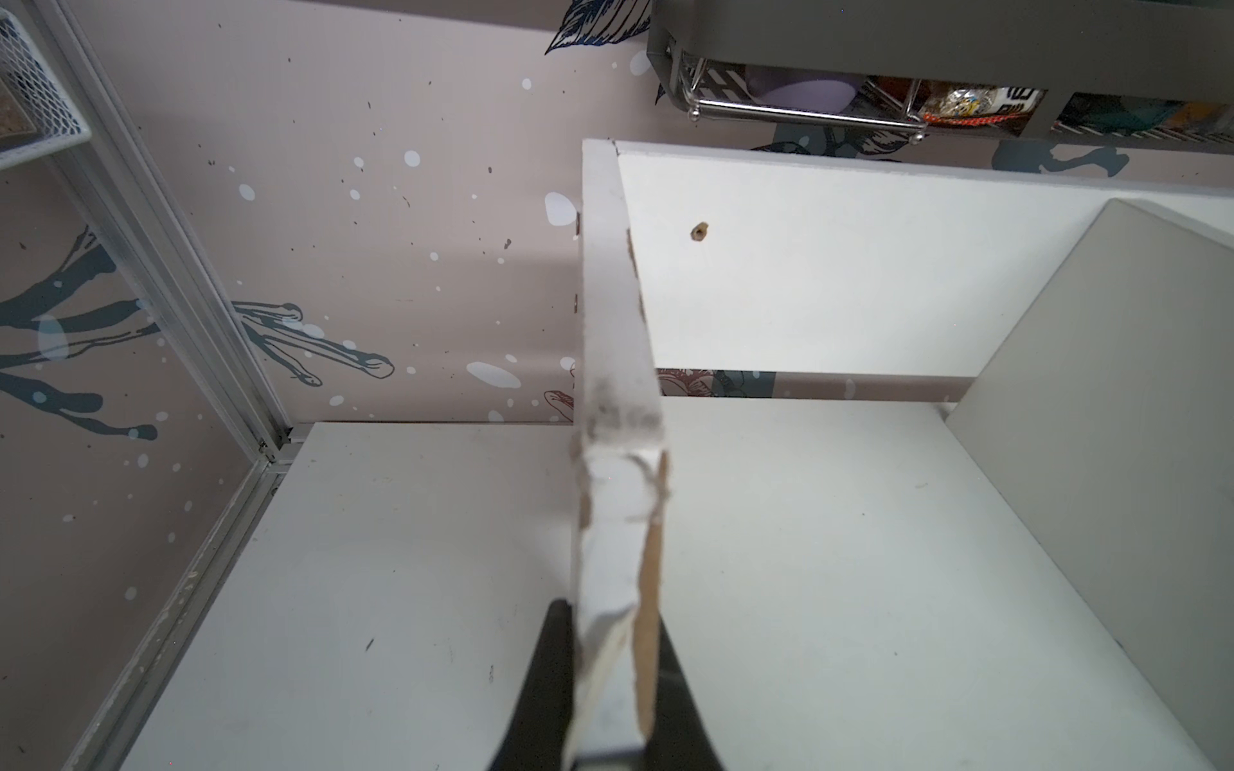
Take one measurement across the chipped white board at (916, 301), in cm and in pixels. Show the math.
True size ≈ 8.4 cm
Edge pixels: (911, 375), (927, 166)
Size in the image = √((927 − 911)² + (375 − 166)²) = 210 px
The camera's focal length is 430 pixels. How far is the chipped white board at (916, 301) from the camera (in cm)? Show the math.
Distance = focal length × true size / size in the image = 430 × 8.4 / 210 = 17.2 cm
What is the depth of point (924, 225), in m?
0.149
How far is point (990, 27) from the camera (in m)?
0.199
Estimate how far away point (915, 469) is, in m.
0.197
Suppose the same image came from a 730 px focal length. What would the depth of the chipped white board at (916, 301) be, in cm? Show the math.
Distance = focal length × true size / size in the image = 730 × 8.4 / 210 = 29.2 cm
